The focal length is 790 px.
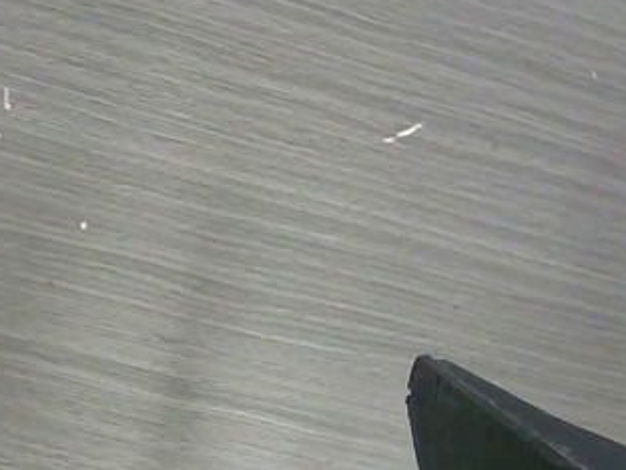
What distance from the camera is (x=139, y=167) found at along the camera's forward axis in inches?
13.78

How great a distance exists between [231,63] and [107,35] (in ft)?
0.19

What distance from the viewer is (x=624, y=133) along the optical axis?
0.43 m

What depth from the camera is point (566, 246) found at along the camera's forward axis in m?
0.41

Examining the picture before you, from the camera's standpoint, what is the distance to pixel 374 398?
35.7 centimetres

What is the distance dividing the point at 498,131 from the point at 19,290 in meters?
0.24

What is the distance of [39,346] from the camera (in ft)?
1.05

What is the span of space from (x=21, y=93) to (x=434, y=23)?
20.6 cm

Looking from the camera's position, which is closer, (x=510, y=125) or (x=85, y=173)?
(x=85, y=173)

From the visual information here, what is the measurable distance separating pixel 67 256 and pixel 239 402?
0.323ft

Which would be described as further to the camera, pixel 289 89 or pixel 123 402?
pixel 289 89

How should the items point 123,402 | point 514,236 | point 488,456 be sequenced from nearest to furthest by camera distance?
point 488,456 → point 123,402 → point 514,236

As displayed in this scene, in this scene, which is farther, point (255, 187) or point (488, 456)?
point (255, 187)

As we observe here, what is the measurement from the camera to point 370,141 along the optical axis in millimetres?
386

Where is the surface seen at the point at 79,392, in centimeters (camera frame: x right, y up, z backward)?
(-9.9, -6.6, -32.0)

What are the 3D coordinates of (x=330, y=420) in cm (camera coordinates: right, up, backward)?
(0.7, -8.2, -34.9)

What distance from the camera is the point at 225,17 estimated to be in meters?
0.38

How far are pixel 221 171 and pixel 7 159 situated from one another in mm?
96

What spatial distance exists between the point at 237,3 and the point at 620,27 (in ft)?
0.67

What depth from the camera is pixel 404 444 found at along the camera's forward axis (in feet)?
1.17

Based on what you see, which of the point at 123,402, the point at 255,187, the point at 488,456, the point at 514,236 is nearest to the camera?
the point at 488,456

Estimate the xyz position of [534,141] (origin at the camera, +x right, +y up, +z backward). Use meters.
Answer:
(0.108, 0.045, -0.413)

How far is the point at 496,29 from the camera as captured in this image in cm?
42.2
